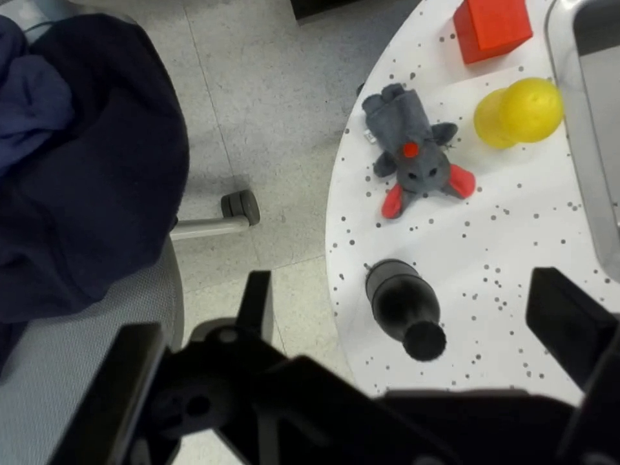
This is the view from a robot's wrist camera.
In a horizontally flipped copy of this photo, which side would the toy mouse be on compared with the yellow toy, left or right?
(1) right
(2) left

1

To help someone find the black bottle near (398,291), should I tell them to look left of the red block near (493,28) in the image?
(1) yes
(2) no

1

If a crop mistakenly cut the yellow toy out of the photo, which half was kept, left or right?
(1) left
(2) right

1

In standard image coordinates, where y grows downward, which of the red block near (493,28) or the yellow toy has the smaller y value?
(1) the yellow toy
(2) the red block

2

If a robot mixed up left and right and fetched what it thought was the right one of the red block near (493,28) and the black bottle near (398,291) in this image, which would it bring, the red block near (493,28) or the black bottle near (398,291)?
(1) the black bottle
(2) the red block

1

